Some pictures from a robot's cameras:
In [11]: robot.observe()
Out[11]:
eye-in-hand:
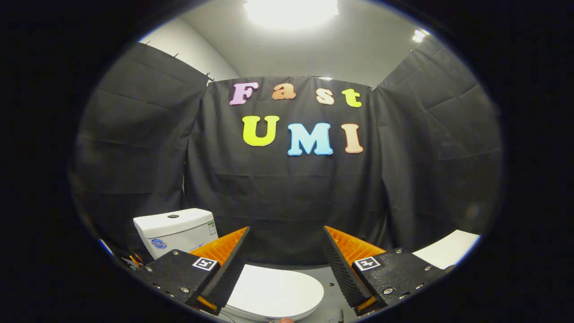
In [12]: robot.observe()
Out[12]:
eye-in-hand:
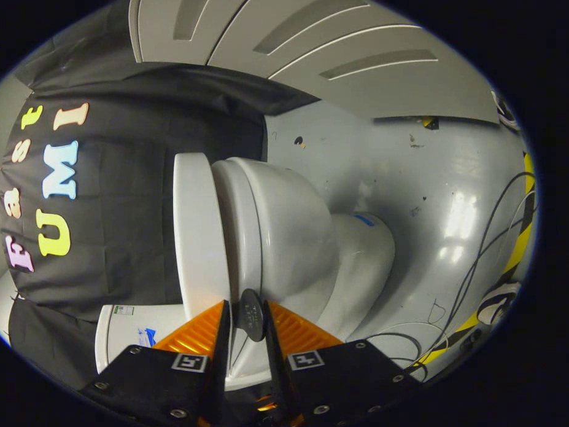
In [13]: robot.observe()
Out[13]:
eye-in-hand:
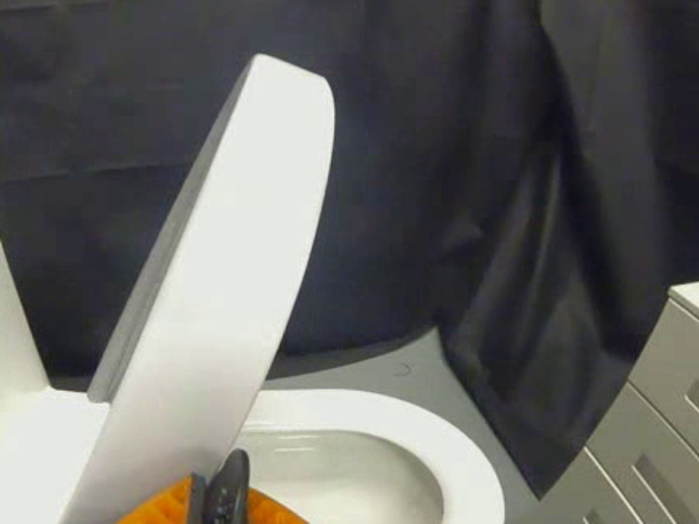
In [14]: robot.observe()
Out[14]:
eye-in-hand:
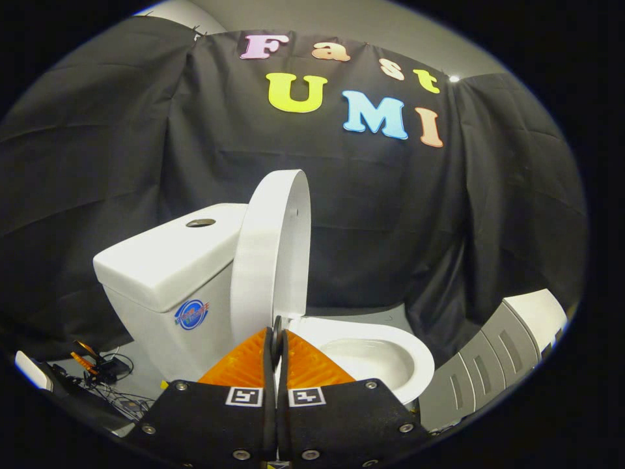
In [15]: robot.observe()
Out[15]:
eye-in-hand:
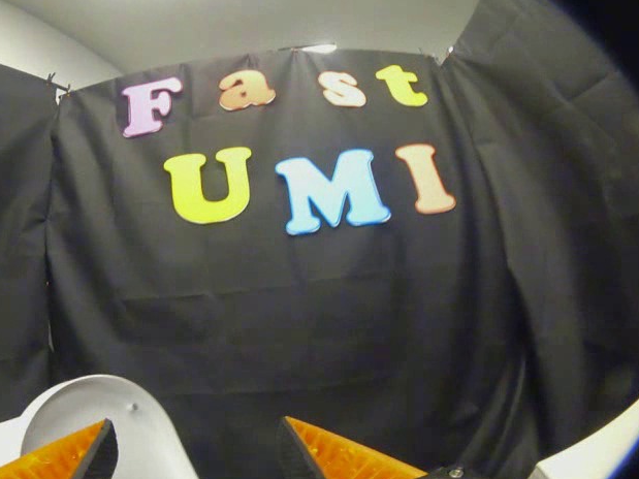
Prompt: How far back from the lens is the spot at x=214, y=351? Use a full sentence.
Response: The spot at x=214, y=351 has a depth from the camera of 101.5 cm.

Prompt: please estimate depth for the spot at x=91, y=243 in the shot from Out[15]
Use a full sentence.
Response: In camera coordinates, the spot at x=91, y=243 in the shot from Out[15] has a depth of 97.7 cm.

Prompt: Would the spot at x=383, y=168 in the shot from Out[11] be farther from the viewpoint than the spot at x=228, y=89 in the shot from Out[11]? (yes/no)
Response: No.

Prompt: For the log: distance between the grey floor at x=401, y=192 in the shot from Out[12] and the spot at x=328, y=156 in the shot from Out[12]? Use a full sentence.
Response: The 3D distance between the grey floor at x=401, y=192 in the shot from Out[12] and the spot at x=328, y=156 in the shot from Out[12] comes to 36.2 cm.

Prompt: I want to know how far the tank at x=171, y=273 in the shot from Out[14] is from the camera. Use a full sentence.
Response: In camera coordinates, the tank at x=171, y=273 in the shot from Out[14] has a depth of 17.2 cm.

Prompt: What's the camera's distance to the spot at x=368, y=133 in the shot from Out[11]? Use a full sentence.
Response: Measured from the camera, the spot at x=368, y=133 in the shot from Out[11] is 112.6 cm away.

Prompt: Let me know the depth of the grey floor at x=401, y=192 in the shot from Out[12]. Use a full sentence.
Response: The camera is separated from the grey floor at x=401, y=192 in the shot from Out[12] by 49.9 cm.

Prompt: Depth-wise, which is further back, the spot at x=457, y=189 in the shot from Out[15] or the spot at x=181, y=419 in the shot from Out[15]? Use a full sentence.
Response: Of the pair the spot at x=457, y=189 in the shot from Out[15] and the spot at x=181, y=419 in the shot from Out[15], the one farther out is the spot at x=457, y=189 in the shot from Out[15].

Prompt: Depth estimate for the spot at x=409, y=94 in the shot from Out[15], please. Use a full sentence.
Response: Seen from the camera, the spot at x=409, y=94 in the shot from Out[15] lies at a depth of 130.8 cm.

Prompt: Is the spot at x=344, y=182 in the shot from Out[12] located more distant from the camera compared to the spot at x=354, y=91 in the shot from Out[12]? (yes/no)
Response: Yes.

